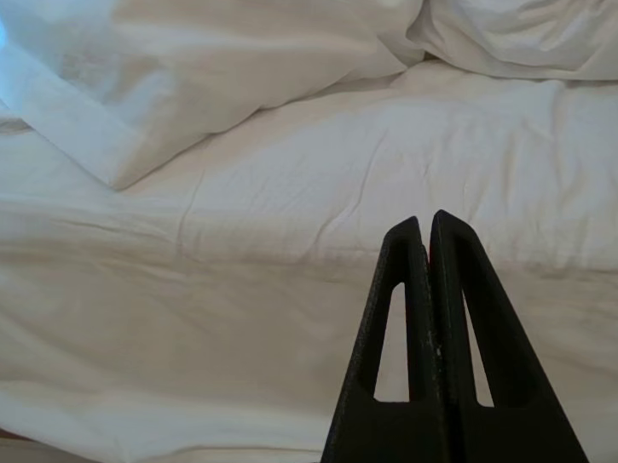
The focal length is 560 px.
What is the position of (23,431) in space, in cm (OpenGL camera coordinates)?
(-28.6, -20.4, -58.8)

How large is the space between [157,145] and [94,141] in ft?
0.17

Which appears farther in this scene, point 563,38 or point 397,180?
point 563,38

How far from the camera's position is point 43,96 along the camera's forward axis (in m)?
0.51

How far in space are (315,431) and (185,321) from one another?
0.16 metres

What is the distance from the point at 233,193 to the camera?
442mm

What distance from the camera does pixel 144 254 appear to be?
45.9cm

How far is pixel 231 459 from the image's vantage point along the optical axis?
53.5cm

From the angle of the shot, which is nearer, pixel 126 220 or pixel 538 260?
pixel 538 260

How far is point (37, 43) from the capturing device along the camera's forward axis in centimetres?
51.7

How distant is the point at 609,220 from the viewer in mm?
372

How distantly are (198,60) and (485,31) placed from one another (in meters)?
0.25

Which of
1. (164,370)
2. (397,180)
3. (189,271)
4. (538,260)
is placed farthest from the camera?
(164,370)

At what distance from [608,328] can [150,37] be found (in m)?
0.41

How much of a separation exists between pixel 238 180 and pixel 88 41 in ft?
0.55

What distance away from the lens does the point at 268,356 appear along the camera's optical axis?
0.49 metres

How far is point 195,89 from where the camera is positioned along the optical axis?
0.46 m

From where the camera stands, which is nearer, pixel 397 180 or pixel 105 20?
pixel 397 180

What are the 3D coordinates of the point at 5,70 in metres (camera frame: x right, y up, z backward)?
(-0.270, 0.144, -0.541)

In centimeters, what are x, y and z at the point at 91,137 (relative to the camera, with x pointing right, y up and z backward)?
(-17.1, 7.4, -47.1)

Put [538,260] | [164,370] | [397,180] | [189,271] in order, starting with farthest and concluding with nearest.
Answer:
1. [164,370]
2. [189,271]
3. [397,180]
4. [538,260]

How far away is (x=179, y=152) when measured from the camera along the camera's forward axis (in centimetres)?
47.2

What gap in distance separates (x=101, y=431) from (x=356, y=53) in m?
0.44
